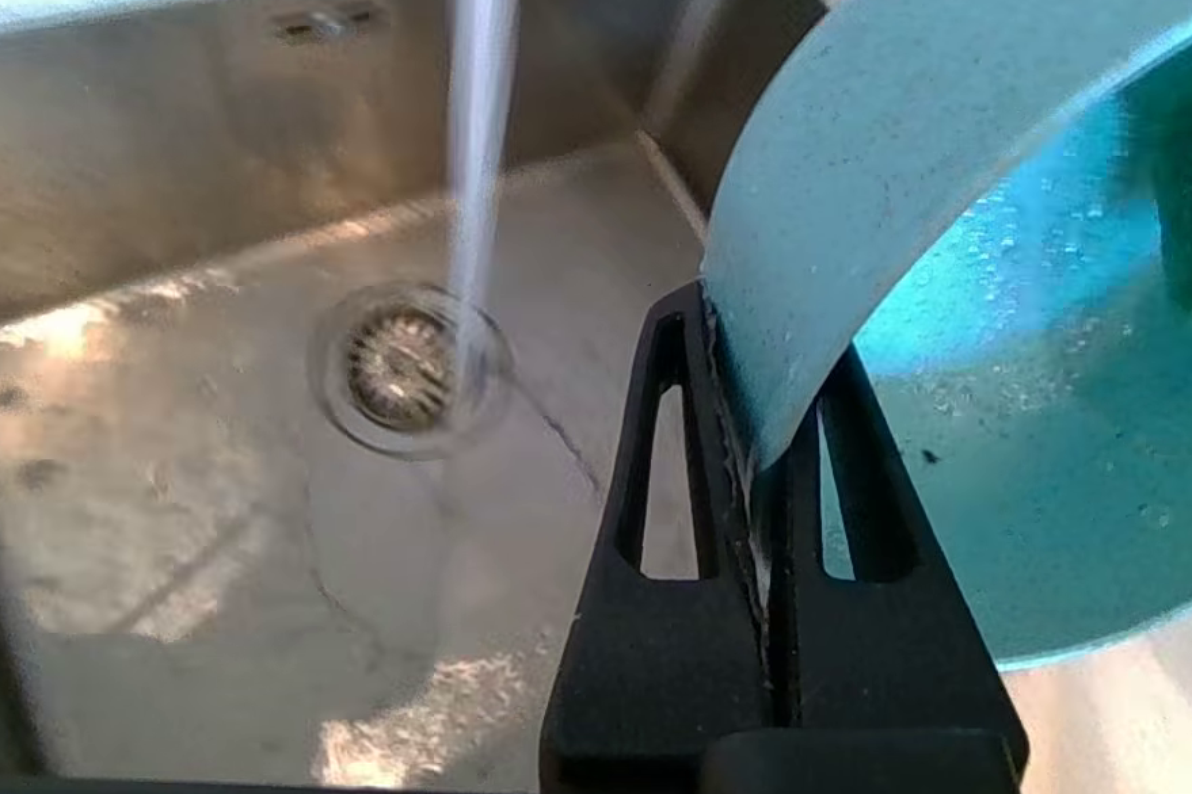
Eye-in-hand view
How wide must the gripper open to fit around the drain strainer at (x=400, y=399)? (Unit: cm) About 11.7 centimetres
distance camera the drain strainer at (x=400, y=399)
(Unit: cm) About 53.8 centimetres
